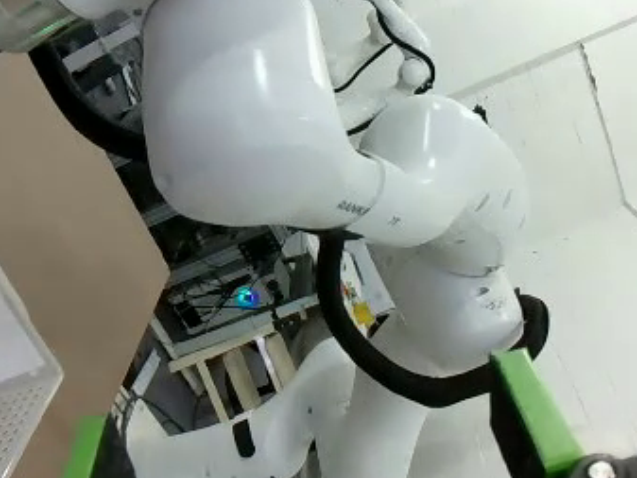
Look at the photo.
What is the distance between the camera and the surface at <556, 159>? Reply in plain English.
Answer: It's about 11.9 feet away.
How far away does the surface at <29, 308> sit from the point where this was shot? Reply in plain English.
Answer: 2.2 feet or so.
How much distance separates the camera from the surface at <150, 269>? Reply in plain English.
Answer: It's 3.3 feet away.
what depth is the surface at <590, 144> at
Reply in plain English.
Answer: 11.8 feet.
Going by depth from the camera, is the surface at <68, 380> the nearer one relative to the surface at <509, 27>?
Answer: Yep.
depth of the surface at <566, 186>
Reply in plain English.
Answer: Roughly 12.2 feet from the viewpoint.
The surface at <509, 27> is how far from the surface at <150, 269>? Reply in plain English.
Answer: Somewhere around 9.5 feet.
